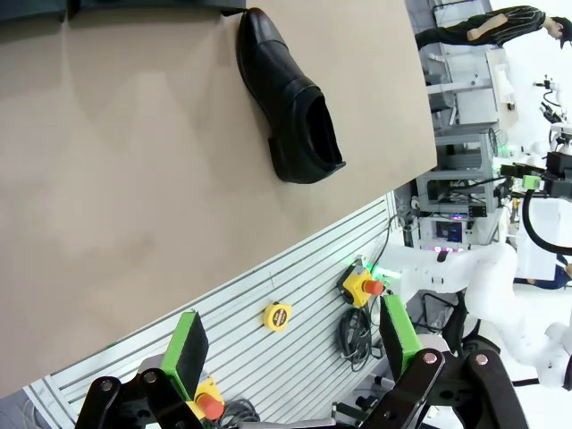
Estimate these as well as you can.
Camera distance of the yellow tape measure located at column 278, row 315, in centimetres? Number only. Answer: 66.3
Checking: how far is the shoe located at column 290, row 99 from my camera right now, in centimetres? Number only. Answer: 40.3
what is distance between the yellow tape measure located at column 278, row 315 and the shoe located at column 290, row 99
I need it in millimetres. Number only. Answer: 443
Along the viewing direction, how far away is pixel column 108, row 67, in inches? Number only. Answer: 12.1
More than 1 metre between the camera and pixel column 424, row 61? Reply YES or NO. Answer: YES.
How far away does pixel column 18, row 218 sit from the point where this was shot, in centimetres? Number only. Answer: 25.5
